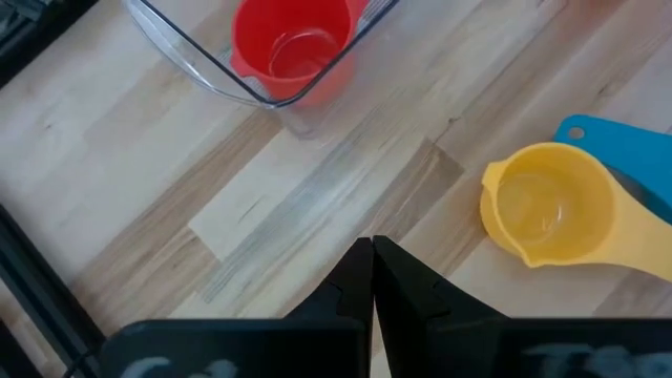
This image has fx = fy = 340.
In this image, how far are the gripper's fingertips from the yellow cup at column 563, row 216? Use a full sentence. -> The gap between the jaw tips and the yellow cup at column 563, row 216 is about 20.6 cm.
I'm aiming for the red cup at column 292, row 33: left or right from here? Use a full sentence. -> Relative to the gripper, the red cup at column 292, row 33 is on the left.
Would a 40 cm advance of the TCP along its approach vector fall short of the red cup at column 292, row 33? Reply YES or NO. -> NO
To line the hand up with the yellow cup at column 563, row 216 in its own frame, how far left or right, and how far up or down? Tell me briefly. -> You'd move 15.3 cm to the right and 4.6 cm down.
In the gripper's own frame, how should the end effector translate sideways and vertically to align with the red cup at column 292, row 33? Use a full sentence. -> The gripper should go 5.1 cm to the left and 8.5 cm up.
